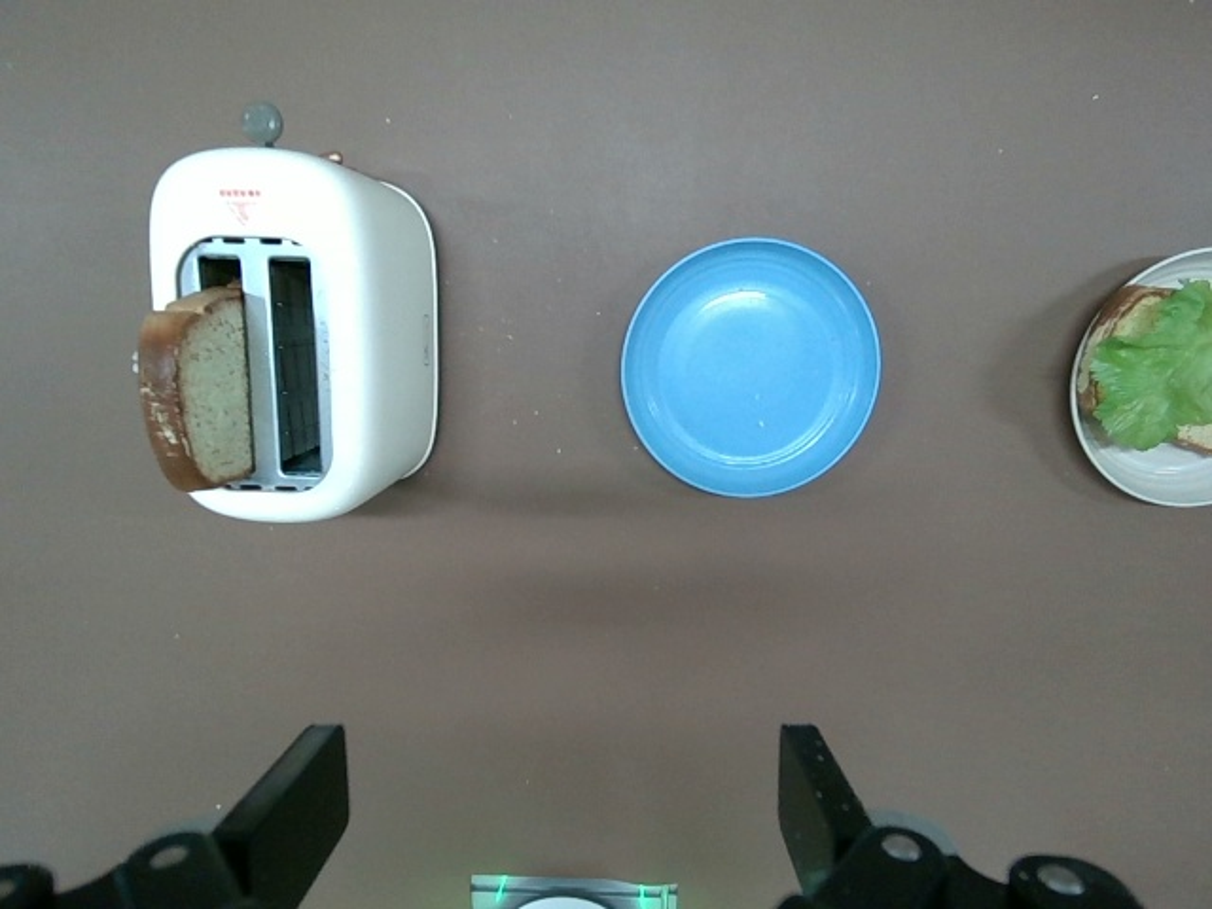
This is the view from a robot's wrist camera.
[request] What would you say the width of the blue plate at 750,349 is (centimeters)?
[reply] 19.9
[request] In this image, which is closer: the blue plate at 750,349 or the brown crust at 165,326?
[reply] brown crust
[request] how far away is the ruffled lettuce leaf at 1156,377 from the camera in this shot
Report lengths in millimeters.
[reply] 526
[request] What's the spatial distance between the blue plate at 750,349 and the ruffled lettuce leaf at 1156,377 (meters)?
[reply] 0.290
